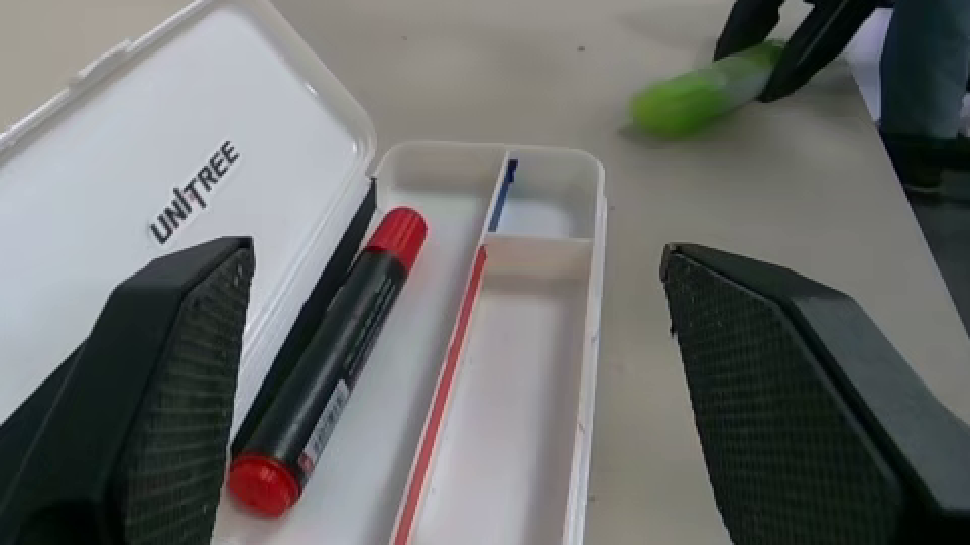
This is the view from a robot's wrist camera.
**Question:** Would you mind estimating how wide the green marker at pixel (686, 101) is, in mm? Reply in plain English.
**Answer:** The green marker at pixel (686, 101) has a width of 24 millimetres.

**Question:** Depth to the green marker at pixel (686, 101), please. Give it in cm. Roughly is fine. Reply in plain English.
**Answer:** The distance from the camera to the green marker at pixel (686, 101) is 34 centimetres.

